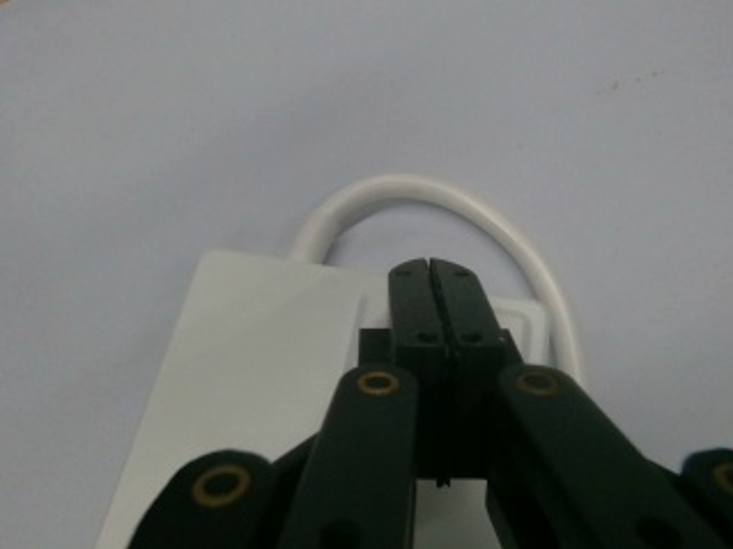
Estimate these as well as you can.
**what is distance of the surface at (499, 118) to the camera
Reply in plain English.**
16.0 cm.

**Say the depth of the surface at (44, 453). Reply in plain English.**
About 13.1 cm from the camera.

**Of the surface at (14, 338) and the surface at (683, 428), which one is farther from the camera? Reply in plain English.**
The surface at (14, 338) sits farther back.

